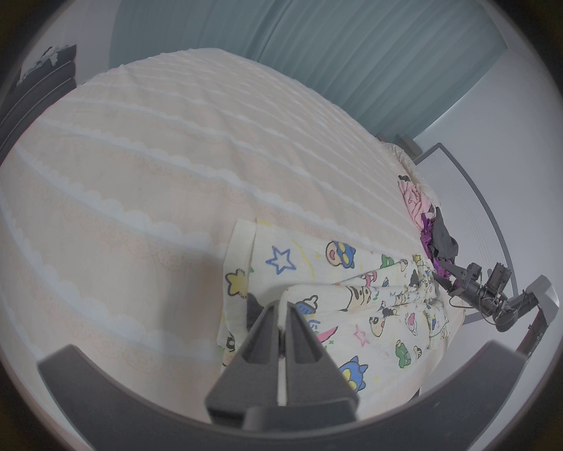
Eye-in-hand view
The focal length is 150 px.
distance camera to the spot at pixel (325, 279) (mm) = 137
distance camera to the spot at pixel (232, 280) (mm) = 107
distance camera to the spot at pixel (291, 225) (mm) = 167
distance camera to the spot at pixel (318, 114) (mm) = 467
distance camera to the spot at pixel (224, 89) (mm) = 266
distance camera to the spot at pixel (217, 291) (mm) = 105
